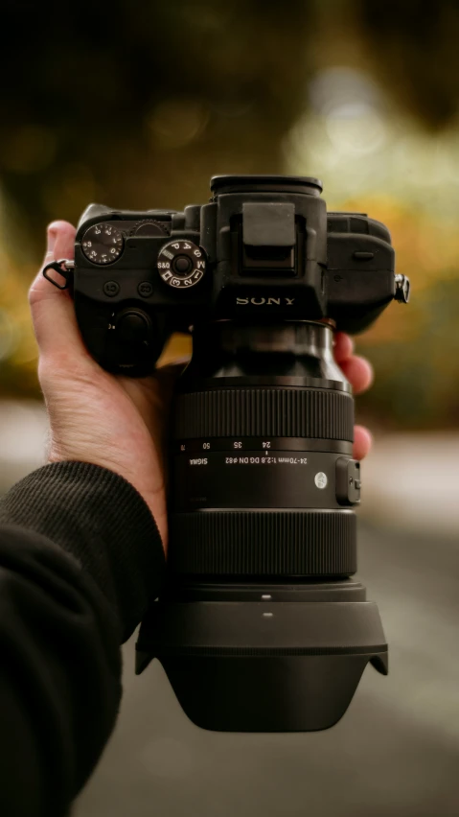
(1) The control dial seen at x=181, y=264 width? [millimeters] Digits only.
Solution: 21
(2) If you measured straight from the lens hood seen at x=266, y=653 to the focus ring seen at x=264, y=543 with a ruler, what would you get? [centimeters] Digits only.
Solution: 4.7
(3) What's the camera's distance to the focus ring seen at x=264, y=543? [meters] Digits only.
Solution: 0.617
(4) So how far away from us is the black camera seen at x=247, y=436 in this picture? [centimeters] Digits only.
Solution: 62.5
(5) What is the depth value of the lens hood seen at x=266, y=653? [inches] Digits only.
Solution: 23.8
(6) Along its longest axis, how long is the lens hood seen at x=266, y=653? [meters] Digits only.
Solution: 0.105
